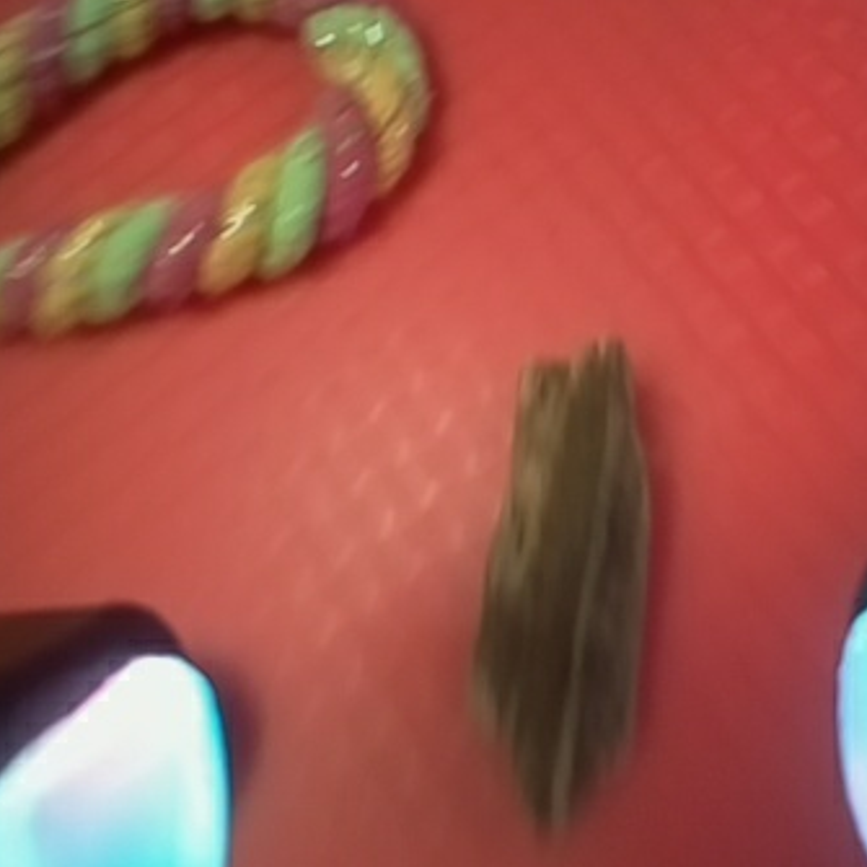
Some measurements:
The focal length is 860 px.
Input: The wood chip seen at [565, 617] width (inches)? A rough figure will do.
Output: About 1 inch across.
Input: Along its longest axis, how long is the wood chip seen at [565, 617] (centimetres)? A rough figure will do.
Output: 7 centimetres.
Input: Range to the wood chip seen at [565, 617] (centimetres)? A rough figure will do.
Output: It's about 12 centimetres away.
